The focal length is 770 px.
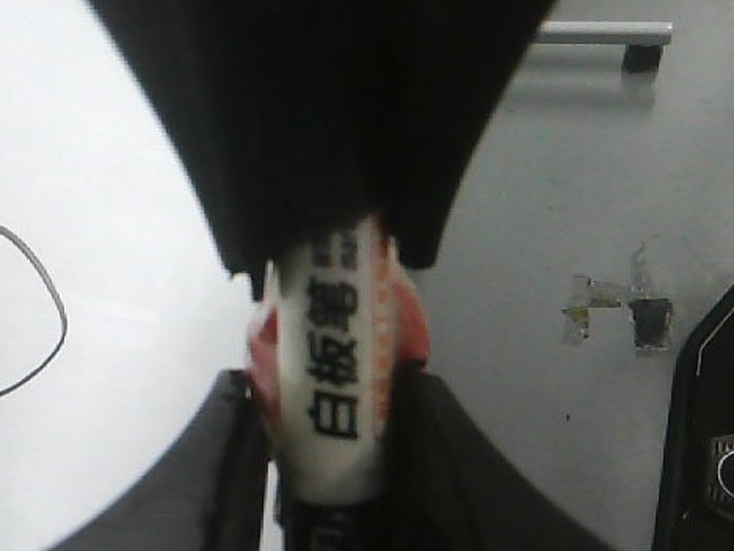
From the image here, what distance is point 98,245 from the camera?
0.335 meters

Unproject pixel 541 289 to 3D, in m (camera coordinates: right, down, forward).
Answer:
(0.254, 0.020, 1.136)

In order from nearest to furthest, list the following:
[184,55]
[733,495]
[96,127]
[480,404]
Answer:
[184,55]
[96,127]
[733,495]
[480,404]

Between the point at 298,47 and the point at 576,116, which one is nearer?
the point at 298,47

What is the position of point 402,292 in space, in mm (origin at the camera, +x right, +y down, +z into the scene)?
(5, 3, 112)

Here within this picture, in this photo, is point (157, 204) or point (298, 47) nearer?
point (298, 47)

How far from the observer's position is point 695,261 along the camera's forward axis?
109.5 cm

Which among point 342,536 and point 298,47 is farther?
point 342,536

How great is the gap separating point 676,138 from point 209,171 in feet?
3.937

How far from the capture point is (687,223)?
111.7cm

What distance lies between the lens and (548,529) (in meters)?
0.080

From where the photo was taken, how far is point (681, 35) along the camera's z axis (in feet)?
4.002

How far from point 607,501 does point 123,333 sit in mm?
845

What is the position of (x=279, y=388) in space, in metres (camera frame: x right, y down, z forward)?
(-0.012, 0.016, 0.108)

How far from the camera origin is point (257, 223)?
0.095m

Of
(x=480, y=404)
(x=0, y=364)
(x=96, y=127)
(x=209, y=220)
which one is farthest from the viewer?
(x=480, y=404)

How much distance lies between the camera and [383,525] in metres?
0.111

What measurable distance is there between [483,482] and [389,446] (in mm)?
23

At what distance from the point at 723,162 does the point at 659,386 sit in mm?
345

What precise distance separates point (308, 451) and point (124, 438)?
0.257 m

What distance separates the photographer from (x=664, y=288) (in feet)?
3.588

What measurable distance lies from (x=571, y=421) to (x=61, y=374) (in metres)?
0.862

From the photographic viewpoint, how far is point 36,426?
315 millimetres
